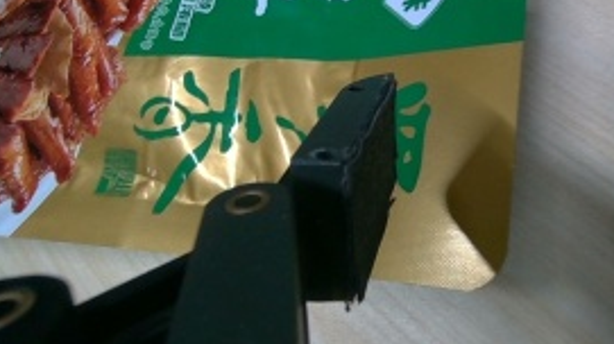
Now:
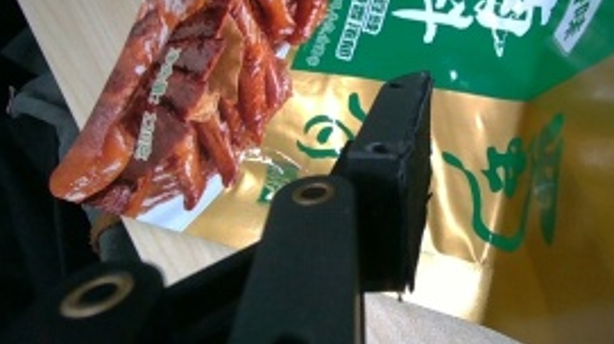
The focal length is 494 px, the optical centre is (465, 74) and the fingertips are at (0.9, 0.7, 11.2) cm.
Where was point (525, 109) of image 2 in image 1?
[354, 67]
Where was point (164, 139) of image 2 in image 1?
out of view
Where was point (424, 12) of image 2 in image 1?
out of view
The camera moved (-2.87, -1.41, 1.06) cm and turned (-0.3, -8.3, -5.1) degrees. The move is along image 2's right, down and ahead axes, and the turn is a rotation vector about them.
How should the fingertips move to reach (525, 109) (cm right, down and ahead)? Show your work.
In image 1: (354, 67)
Lens distortion: small
Corrected for the turn = (354, 67) rotated by (0.3, 8.3, 5.1) degrees = (428, 58)
Shift in x = 428 - 525 = -97 px
Pixels from centre = 428 - 465 = -37 px
Depth = (focal length × move right - pixels from centre × move ahead) / shift = (494 × (-2.87) - (-37) × 1.06) / (-97) = (-1417.78 - (-39.22)) / (-97) = -1378.56 / (-97) = 14.2 cm
Right of the camera = (x - centre x) × depth / focal length = (525 - 465) × 14.2 / 494 = 1.7 cm
Down from the camera = (y - centre y) × depth / focal length = (109 - 74) × 14.2 / 494 = 1.0 cm
From the fingertips = (right, down, depth) - fingertips = (1.7, 1.0, 14.2) - (0.9, 0.7, 11.2) = (0.8, 0.3, 3.0) cm
If I closed now, would that point be between the fingertips? no
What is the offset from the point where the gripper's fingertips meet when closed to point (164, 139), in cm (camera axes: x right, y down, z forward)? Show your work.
In image 1: out of view, so can't triangulate
Estimated depth ≈ 17.7 cm
Right of the camera = (x - centre x) × depth / focal length = (164 - 465) × 17.7 / 494 = -10.8 cm
Down from the camera = (y - centre y) × depth / focal length = (139 - 74) × 17.7 / 494 = 2.3 cm
From the fingertips = (right, down, depth) - fingertips = (-10.8, 2.3, 17.7) - (0.9, 0.7, 11.2) = (-11.7, 1.6, 6.5) cm
If I closed now, would that point be between the fingertips? no
